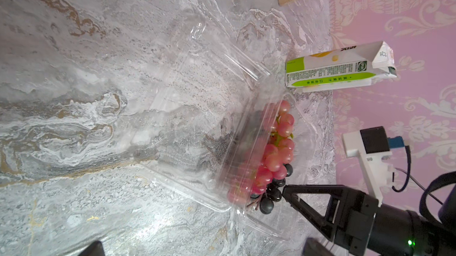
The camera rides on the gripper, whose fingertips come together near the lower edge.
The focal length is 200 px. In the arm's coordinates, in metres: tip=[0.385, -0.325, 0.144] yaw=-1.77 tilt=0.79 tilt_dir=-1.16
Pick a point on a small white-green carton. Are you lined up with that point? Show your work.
Small white-green carton: pixel (355, 66)
Spot straight below the gripper: (119, 185)
Offset right in the picture ≈ 0.285 m
Offset up in the picture ≈ 0.130 m
Picture right, in the arm's axes = (cos(yaw), sin(yaw)) = (cos(-1.77), sin(-1.77)) = (-0.198, -0.980)
Picture up, in the arm's axes = (-sin(yaw), cos(yaw)) = (0.980, -0.198)
Move = offset right · picture right + offset up · picture up = 0.285 · (-0.198, -0.980) + 0.130 · (0.980, -0.198) = (0.071, -0.305) m
Goal = tip + move = (0.385, -0.325) + (0.071, -0.305) = (0.456, -0.630) m
Length of the move = √(0.071² + (-0.305)²) = 0.313 m
Lined up (within 0.02 m)? 0.313 ≥ 0.02, so no
